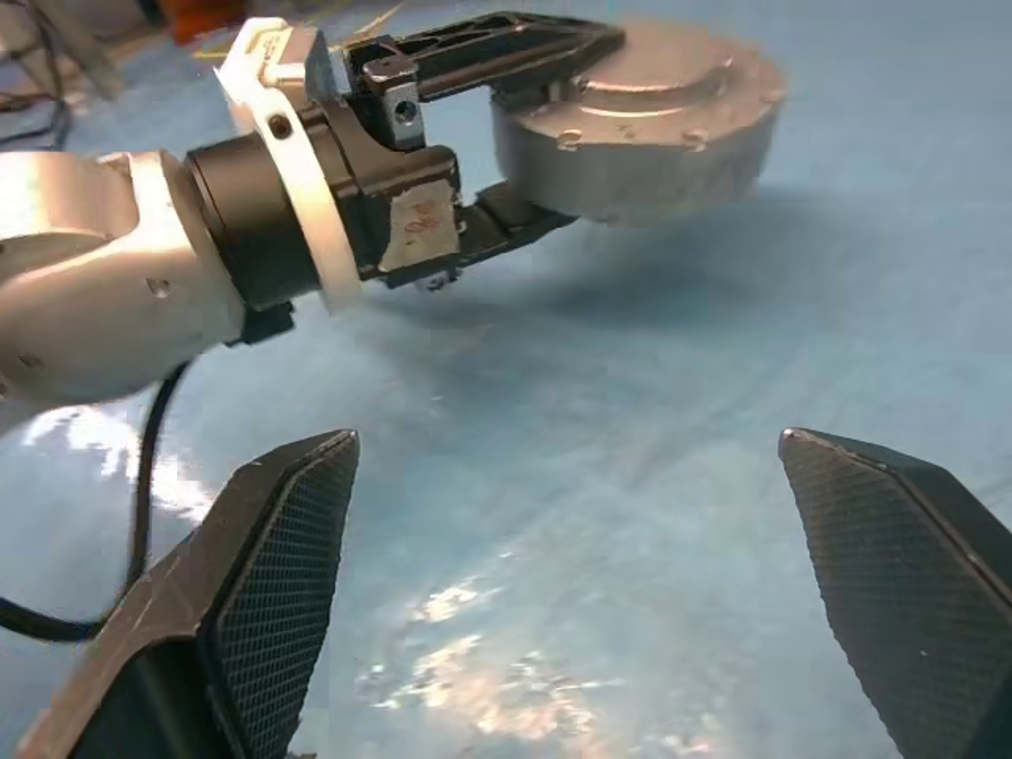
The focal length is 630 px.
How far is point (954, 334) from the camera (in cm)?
18.9
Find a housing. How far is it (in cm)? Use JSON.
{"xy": [631, 173], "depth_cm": 16.8}
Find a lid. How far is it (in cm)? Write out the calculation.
Location: (664, 71)
Endpoints: (494, 123), (774, 123)
Apparent size = 774 - 494 = 280 px
Real size ~ 7.9 cm
Distance from the camera = focal length * real size / apparent size = 630 * 7.9 / 280 = 17.8 cm
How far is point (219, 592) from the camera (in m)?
0.061
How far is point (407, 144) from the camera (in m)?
0.165
